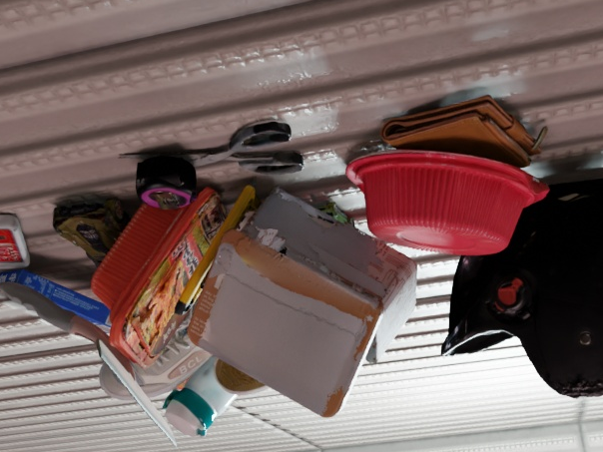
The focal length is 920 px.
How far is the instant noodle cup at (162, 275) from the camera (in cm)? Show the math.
Edges: (209, 187), (128, 360)
Actual size across the view ≈ 20.1 cm
Apparent size = √((209 − 128)² + (360 − 187)²) = 191 px
Depth = focal length × actual size / apparent size = 920 × 20.1 / 191 = 96.8 cm
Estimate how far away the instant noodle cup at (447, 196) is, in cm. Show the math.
Edges: (346, 168), (544, 197)
Actual size across the view ≈ 19.3 cm
Apparent size = √((544 − 346)² + (197 − 168)²) = 200 px
Depth = focal length × actual size / apparent size = 920 × 19.3 / 200 = 88.8 cm
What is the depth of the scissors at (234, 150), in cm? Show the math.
Edges: (119, 155), (303, 155)
Actual size across the view ≈ 17.2 cm
Apparent size = 303 − 119 = 184 px
Depth = focal length × actual size / apparent size = 920 × 17.2 / 184 = 86.0 cm
